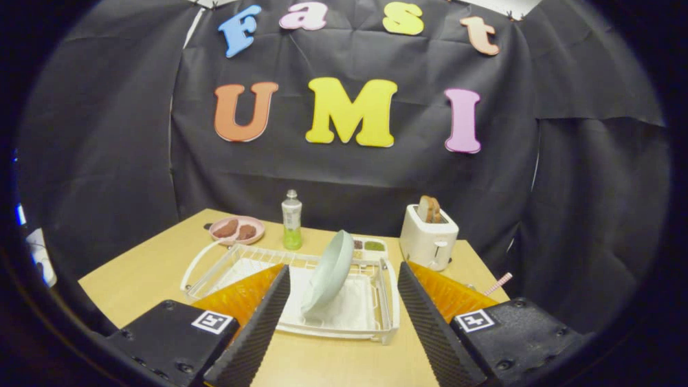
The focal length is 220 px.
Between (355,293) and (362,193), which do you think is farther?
(362,193)

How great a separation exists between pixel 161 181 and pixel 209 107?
1.642ft

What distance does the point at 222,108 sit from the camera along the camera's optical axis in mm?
812

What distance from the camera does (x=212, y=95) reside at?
79.4 cm

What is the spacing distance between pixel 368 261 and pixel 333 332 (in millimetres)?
299

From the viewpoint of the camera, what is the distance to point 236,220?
2.571 feet

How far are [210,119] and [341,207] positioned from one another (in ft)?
2.477

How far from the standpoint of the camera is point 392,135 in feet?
2.732

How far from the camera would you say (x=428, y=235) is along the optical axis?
1.827 feet

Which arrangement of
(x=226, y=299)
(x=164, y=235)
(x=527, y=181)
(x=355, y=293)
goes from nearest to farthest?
(x=226, y=299), (x=355, y=293), (x=164, y=235), (x=527, y=181)

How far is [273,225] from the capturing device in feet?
2.819

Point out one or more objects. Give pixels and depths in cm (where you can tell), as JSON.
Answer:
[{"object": "bottle", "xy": [291, 220], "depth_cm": 66.1}, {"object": "white dish rack", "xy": [380, 330]}, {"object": "toaster", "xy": [427, 236], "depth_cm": 55.9}, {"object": "plate", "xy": [330, 272]}]

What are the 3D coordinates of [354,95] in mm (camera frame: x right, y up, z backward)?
(43, 445, -798)

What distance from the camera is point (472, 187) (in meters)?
0.851

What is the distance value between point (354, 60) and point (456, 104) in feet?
1.552

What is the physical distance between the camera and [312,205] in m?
0.919

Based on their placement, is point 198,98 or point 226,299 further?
point 198,98

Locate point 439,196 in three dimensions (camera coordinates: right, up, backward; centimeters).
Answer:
(40.3, -1.7, -87.8)
